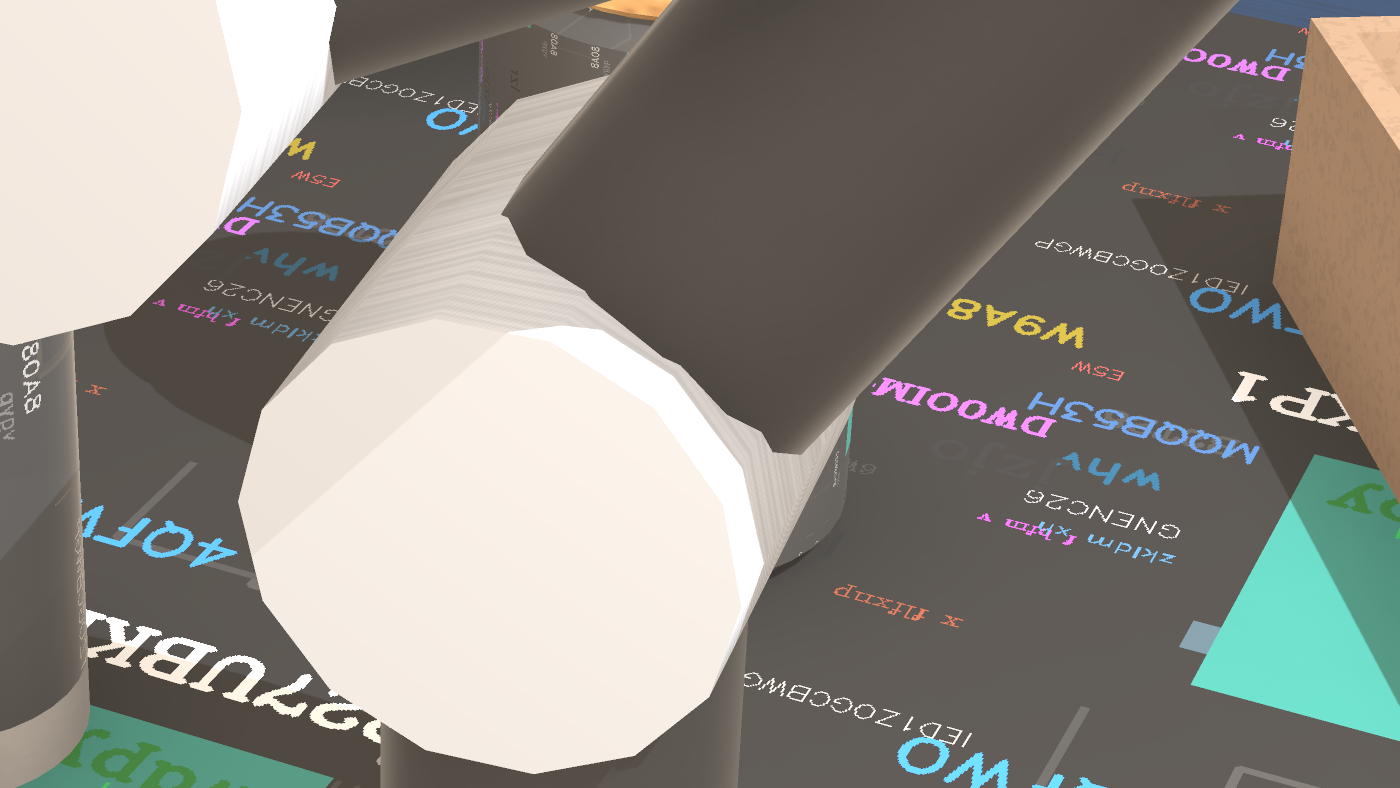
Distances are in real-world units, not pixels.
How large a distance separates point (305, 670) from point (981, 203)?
0.989 ft

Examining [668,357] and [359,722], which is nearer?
[668,357]

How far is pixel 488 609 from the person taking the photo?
569mm

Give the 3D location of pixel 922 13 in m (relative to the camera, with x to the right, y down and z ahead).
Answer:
(0.031, -0.052, 0.514)

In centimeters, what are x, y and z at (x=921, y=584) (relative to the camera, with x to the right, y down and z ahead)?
(4.9, 4.2, 83.6)

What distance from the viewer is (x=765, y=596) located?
0.829 m

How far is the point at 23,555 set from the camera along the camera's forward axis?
2.401ft

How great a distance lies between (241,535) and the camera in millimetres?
840

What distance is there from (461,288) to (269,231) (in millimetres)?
416

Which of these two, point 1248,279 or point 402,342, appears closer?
point 402,342

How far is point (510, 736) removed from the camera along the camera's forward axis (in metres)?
0.580

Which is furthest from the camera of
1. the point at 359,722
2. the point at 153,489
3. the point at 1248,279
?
the point at 1248,279

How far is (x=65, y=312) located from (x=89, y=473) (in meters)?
0.399

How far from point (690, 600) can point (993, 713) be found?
0.816ft

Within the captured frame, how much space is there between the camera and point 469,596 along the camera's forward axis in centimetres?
56.8

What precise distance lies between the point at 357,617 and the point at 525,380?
55 mm

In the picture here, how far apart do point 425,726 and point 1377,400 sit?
368mm

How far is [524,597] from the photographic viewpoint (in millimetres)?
566

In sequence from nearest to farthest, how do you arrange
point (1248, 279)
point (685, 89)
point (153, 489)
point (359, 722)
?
point (685, 89) → point (359, 722) → point (153, 489) → point (1248, 279)

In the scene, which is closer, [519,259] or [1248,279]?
[519,259]

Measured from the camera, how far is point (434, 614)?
57.2 cm

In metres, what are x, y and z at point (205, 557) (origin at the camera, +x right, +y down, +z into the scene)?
(-0.110, 0.036, 0.832)

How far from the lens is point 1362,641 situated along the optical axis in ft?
2.705
